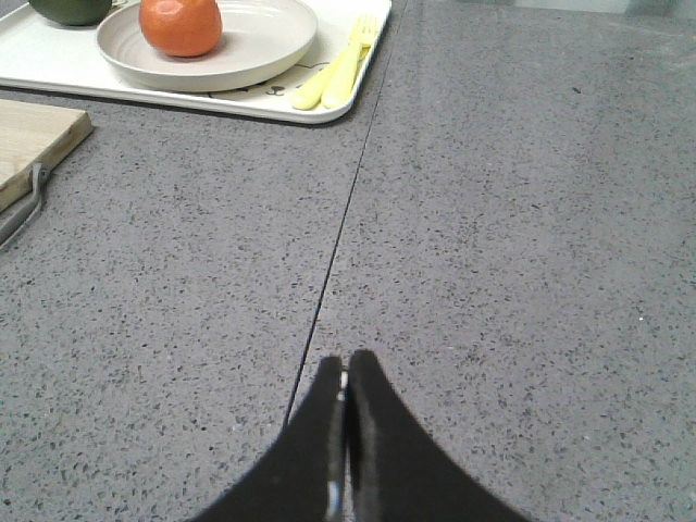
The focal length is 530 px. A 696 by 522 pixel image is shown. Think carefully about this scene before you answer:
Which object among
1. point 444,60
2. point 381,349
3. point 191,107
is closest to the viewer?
point 381,349

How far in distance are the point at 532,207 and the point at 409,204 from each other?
0.269 ft

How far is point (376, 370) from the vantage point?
0.342ft

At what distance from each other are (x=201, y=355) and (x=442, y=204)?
7.23 inches

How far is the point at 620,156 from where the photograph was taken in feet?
1.32

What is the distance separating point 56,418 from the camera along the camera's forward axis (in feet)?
0.83

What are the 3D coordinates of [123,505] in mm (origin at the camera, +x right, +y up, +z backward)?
(-92, -107, -226)

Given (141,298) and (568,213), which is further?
(568,213)

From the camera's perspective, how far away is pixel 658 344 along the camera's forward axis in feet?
0.92

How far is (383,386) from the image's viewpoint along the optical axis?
9.6cm

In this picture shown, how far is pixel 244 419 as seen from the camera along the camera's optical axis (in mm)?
253

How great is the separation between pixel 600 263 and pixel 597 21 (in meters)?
0.39

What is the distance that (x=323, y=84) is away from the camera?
459 mm

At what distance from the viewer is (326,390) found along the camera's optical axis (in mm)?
95

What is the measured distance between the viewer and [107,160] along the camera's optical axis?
1.304 feet

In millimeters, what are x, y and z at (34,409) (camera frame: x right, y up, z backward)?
(-147, -76, -256)

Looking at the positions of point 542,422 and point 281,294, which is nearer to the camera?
point 542,422

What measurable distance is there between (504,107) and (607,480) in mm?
313

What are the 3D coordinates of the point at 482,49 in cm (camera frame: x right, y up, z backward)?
(13.6, 19.7, -53.3)

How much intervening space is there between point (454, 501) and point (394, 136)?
1.240 feet

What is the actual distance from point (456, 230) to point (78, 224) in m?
0.24

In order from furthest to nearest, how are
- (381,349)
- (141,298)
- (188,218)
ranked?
(188,218) → (141,298) → (381,349)

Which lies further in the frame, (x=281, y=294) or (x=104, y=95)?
(x=104, y=95)
